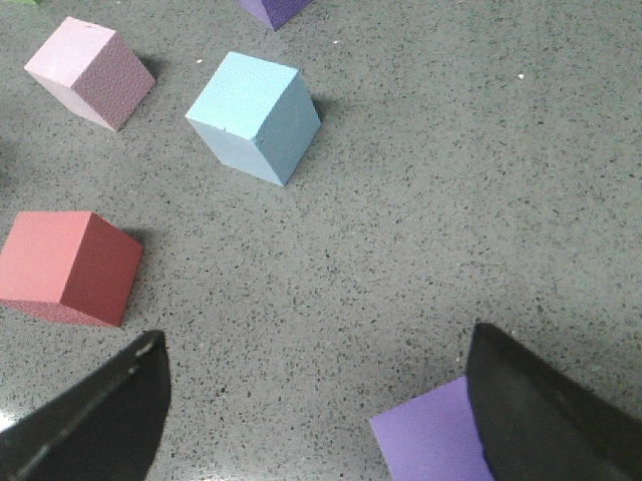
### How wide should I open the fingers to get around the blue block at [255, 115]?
82 mm, roughly.

